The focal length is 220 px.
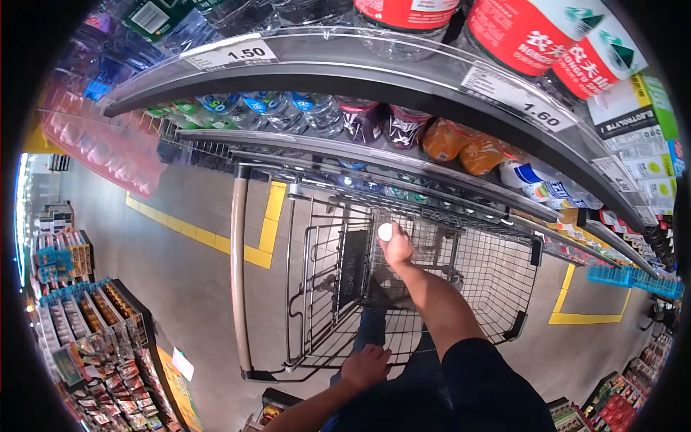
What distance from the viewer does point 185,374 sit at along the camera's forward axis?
155.2 centimetres

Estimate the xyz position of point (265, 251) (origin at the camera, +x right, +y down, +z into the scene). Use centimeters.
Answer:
(-53.5, 15.1, 127.6)

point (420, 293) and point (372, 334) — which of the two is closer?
point (420, 293)

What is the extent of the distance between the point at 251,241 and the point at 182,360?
73.43 inches

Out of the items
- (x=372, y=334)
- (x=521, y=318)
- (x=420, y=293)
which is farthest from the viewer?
(x=372, y=334)

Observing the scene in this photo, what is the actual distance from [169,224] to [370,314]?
1717 mm

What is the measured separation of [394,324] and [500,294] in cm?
74.4

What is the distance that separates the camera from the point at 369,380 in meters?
0.419

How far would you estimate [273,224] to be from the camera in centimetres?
127.7

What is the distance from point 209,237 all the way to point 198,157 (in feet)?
3.499

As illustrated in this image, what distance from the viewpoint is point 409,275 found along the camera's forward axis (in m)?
0.491

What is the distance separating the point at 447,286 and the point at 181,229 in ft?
6.039

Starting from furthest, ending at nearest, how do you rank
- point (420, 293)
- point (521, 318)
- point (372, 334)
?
point (372, 334) > point (521, 318) > point (420, 293)

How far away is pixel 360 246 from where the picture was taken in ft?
2.182

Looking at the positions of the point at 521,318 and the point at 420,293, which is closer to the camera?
the point at 420,293

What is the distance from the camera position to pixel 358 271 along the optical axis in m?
0.677

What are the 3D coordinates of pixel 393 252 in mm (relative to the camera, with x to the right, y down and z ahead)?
(107, 68, 578)

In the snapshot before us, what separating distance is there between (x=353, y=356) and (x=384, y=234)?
33.7 centimetres

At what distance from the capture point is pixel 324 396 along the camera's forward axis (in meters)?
0.371

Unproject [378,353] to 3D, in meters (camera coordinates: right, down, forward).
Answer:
(0.060, 0.302, 0.464)

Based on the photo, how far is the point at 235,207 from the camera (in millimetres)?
347

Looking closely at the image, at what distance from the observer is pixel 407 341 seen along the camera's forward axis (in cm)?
116.4

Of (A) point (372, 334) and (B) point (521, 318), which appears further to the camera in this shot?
(A) point (372, 334)
